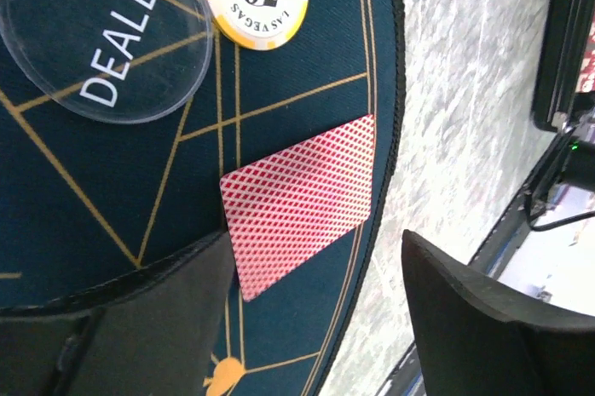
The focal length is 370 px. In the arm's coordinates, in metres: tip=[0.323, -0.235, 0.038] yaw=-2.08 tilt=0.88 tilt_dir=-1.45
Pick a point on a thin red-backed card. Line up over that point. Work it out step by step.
Thin red-backed card: at (295, 196)
Going straight down, the gripper lands at: (281, 217)
Error right in the image ≈ 0.008 m
Error up in the image ≈ 0.008 m
Image right, in the arm's axes = (cos(yaw), sin(yaw)) = (cos(-2.08), sin(-2.08)) = (-0.487, -0.873)
Image up, in the arm's axes = (-sin(yaw), cos(yaw)) = (0.873, -0.487)
Move = error right * image right + error up * image up = 0.008 * (-0.487, -0.873) + 0.008 * (0.873, -0.487) = (0.003, -0.011) m
New position = tip + move = (0.323, -0.235) + (0.003, -0.011) = (0.326, -0.246) m
Length of the move = sqrt(0.003^2 + (-0.011)^2) = 0.011 m
Lined up before the move (within 0.02 m)? 0.011 < 0.02, so yes
